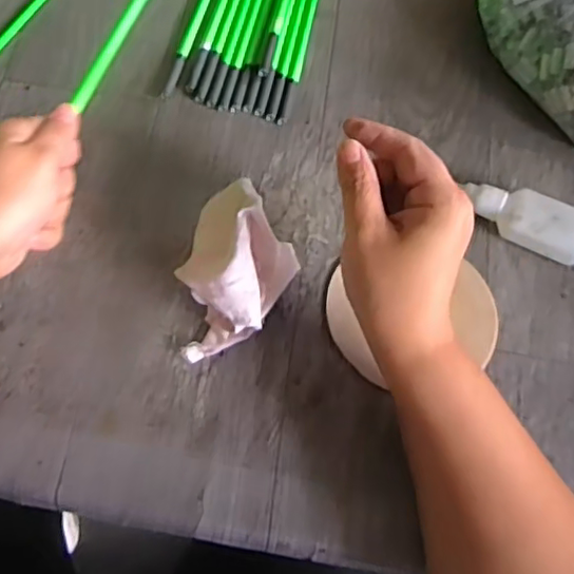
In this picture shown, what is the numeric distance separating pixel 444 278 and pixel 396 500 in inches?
5.34

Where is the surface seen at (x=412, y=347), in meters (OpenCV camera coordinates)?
(0.061, 0.029, 0.328)

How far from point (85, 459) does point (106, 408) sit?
3.1 centimetres

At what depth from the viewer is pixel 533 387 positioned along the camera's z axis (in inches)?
16.37

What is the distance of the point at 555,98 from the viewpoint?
46.8 centimetres

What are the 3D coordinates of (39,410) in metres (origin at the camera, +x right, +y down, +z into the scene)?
(-0.151, 0.075, 0.382)

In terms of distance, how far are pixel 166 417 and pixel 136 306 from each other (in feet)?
0.240

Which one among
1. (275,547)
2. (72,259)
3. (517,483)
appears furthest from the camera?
(72,259)

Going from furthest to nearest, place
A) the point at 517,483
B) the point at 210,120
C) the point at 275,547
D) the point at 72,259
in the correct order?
the point at 210,120, the point at 72,259, the point at 275,547, the point at 517,483

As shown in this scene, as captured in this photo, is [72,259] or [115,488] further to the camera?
[72,259]

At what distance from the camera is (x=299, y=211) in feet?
1.467

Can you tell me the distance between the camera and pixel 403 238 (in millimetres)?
325

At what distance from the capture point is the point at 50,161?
1.120 ft

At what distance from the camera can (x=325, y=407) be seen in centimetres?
39.9

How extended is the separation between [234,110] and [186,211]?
0.092 meters

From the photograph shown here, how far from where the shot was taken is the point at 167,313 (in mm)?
406

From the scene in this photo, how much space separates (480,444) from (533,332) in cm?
13.0

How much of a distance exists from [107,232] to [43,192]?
0.293ft

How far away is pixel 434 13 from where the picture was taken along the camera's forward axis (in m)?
0.529

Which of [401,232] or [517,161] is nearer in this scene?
[401,232]

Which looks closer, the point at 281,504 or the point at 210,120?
the point at 281,504

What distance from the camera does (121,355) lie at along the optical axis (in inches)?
15.57

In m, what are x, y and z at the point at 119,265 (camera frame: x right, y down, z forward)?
(-0.112, -0.015, 0.416)
